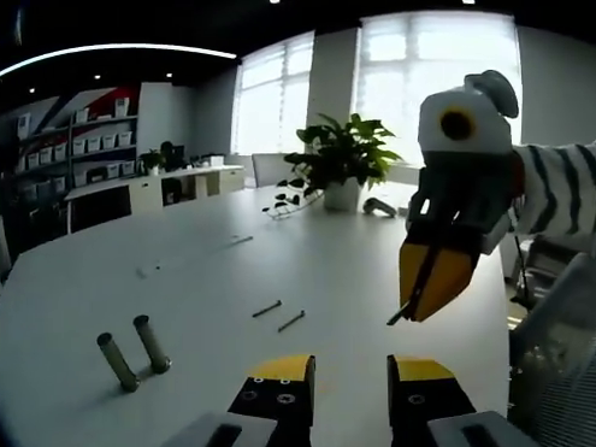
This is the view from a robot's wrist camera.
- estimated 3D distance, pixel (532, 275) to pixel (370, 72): 2.49 m
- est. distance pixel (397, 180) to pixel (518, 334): 2.35 m
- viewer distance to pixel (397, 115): 2.30 m
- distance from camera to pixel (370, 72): 2.38 m
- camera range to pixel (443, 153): 0.17 m
